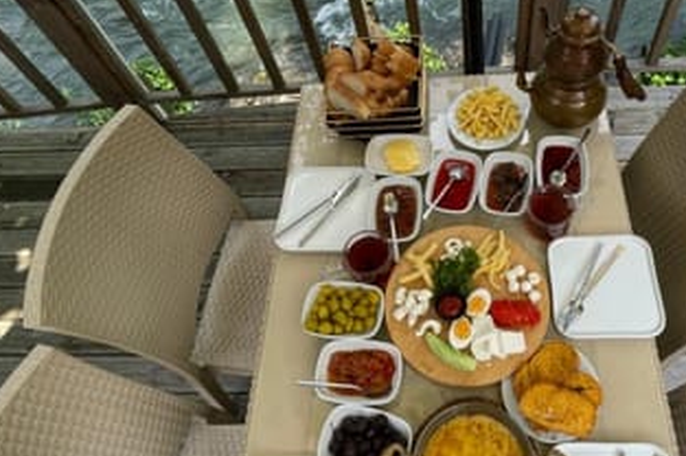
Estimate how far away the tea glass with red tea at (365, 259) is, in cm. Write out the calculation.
Edge pixels: (370, 231), (370, 284)
Actual size ≈ 12.9 cm
Size in pixels = 284 − 231 = 53 px
Focal length ≈ 660 px
Distance = focal length × actual size / size in pixels = 660 × 12.9 / 53 = 160.6 cm
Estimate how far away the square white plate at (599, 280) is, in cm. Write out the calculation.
Edge pixels: (550, 286), (660, 286)
Actual size ≈ 25.9 cm
Size in pixels = 660 − 550 = 110 px
Distance = focal length × actual size / size in pixels = 660 × 25.9 / 110 = 155.4 cm
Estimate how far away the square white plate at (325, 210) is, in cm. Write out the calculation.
Edge pixels: (280, 207), (372, 207)
Actual size ≈ 24.7 cm
Size in pixels = 372 − 280 = 92 px
Distance = focal length × actual size / size in pixels = 660 × 24.7 / 92 = 177.2 cm
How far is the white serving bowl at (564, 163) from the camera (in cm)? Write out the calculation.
Edge pixels: (577, 135), (577, 200)
Actual size ≈ 17.6 cm
Size in pixels = 200 − 135 = 65 px
Distance = focal length × actual size / size in pixels = 660 × 17.6 / 65 = 178.7 cm
